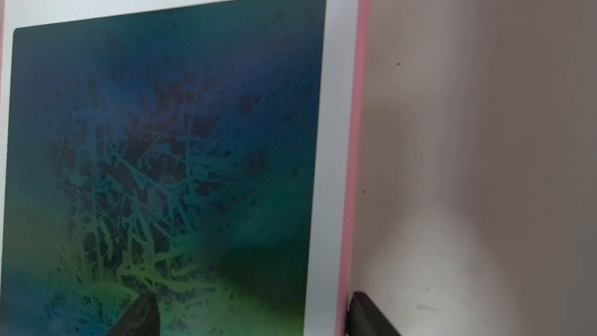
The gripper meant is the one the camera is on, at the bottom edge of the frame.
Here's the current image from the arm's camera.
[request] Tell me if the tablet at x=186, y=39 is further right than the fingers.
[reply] No.
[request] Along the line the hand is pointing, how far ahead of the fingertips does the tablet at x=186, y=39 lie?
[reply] 2.2 inches.
